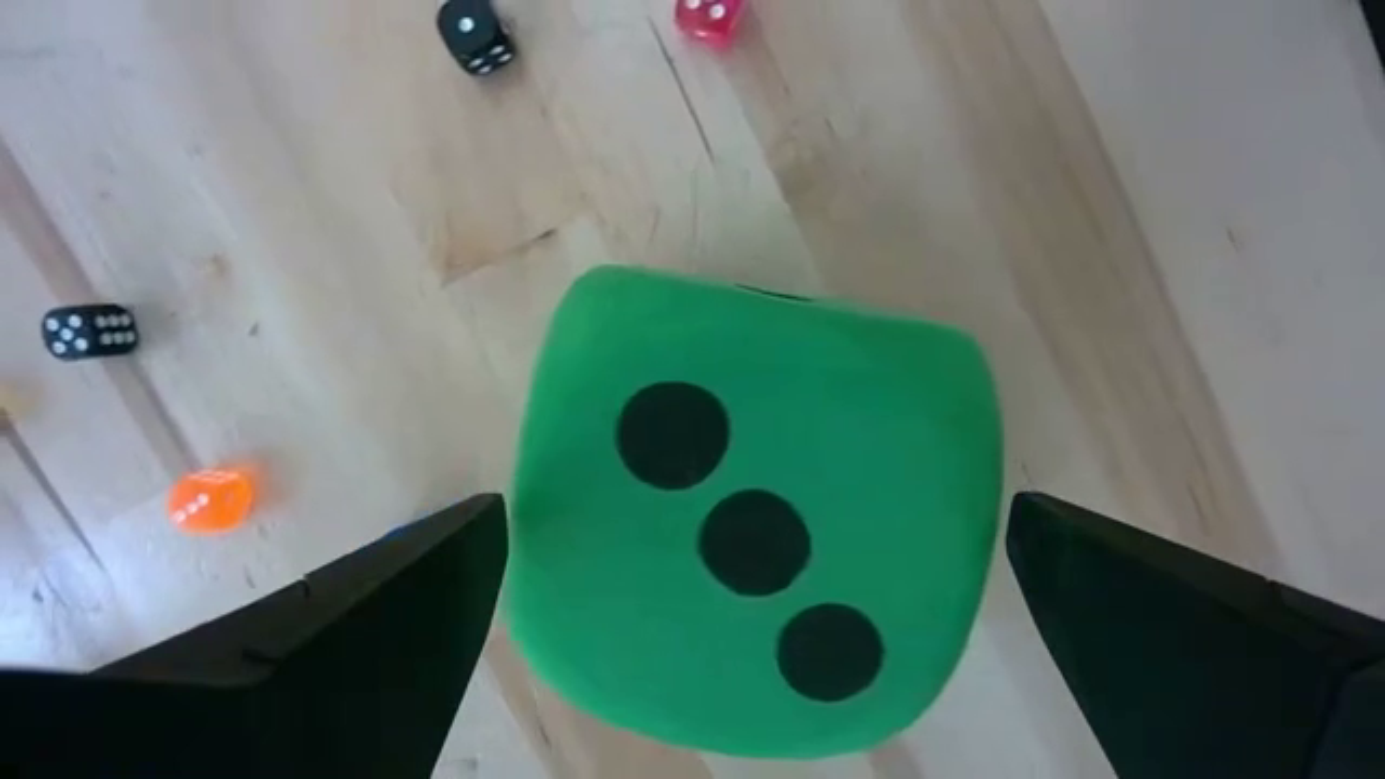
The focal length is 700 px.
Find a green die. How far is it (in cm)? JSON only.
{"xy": [758, 490], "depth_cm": 10.7}
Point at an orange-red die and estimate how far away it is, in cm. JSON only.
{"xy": [213, 494], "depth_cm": 18.4}
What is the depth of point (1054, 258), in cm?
17.5
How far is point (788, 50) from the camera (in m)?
0.170
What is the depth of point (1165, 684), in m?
0.077
